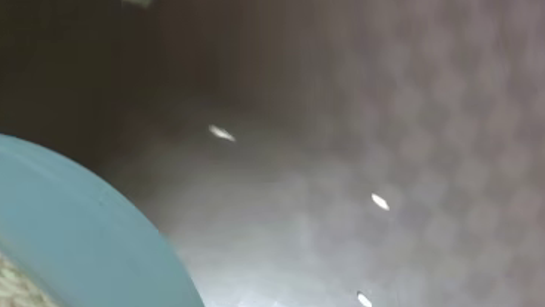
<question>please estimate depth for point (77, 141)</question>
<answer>It's about 174 mm away.</answer>
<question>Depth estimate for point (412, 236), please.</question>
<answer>It's about 193 mm away.</answer>
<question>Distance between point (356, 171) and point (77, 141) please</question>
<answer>I get 106 mm.</answer>
